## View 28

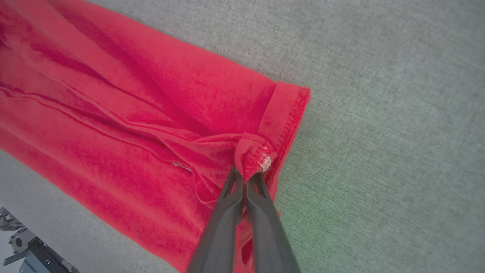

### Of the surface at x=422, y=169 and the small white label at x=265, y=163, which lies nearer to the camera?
The small white label at x=265, y=163.

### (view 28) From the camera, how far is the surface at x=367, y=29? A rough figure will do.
0.11 m.

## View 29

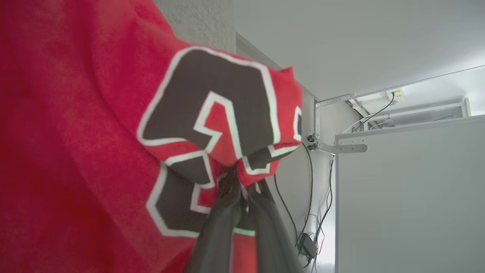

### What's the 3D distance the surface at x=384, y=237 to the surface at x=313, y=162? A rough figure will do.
0.40 m.

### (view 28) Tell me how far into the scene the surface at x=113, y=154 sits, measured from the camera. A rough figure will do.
0.12 m.

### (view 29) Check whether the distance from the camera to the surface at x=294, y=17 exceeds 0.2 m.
Yes.

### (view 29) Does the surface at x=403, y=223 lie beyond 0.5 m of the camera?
Yes.

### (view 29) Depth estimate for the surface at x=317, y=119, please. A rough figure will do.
0.93 m.

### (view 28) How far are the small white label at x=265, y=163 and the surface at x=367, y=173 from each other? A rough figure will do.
0.07 m.

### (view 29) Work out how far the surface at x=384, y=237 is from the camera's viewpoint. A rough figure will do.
0.73 m.

